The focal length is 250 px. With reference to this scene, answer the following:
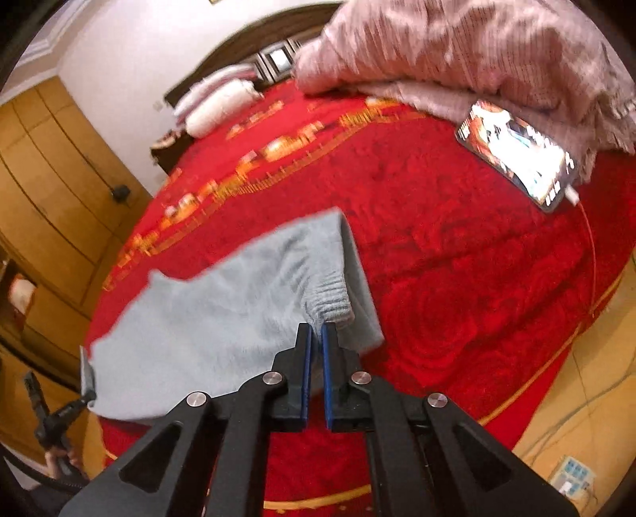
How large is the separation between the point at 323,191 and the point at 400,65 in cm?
30.5

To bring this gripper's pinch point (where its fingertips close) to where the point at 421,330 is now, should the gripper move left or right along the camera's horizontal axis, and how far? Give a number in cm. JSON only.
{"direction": "right", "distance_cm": 7.6}

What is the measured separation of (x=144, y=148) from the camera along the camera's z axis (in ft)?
6.167

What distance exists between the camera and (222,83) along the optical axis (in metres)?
1.176

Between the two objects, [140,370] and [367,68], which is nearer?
[140,370]

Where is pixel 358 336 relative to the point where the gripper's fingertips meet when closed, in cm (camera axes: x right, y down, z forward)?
(2.7, 1.2, 3.6)

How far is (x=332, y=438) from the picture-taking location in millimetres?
139

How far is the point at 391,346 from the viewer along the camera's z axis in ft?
0.557

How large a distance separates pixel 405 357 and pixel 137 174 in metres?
3.064

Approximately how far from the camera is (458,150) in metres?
0.244

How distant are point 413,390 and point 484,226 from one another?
6.06 inches

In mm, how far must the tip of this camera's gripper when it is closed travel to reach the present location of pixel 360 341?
47

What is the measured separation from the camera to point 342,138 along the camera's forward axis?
36.7 centimetres

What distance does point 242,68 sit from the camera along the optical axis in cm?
117.0

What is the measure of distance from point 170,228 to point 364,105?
0.511m

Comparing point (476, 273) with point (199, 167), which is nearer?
point (476, 273)

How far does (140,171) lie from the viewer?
2055 millimetres

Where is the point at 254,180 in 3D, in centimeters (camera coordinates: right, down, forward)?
(-11.6, -15.6, 41.0)

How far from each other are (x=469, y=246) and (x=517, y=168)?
0.388 ft

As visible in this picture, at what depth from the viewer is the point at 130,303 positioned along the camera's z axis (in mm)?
378

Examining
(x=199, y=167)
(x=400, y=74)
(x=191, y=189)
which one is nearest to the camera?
(x=400, y=74)

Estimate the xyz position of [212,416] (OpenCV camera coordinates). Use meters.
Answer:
(-0.033, 0.047, 0.061)

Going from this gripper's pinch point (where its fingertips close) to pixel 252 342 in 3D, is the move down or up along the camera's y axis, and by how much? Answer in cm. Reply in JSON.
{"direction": "down", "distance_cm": 3.0}

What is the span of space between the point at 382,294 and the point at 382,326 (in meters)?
0.027

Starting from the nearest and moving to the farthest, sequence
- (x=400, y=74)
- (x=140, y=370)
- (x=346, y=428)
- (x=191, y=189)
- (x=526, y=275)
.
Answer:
(x=346, y=428)
(x=526, y=275)
(x=140, y=370)
(x=400, y=74)
(x=191, y=189)

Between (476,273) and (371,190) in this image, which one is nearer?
(476,273)

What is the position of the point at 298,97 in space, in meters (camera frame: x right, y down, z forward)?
(-0.080, -0.668, 0.796)
